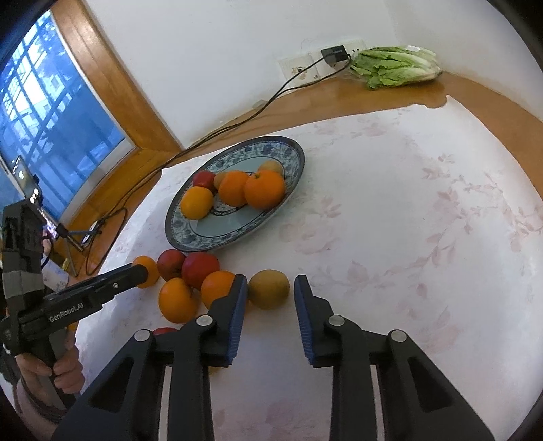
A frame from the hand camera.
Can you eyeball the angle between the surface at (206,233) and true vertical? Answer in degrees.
About 85 deg
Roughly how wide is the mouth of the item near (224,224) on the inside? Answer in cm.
About 16.5 cm
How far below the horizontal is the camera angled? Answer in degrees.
About 42 deg
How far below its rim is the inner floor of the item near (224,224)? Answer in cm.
About 1.5 cm
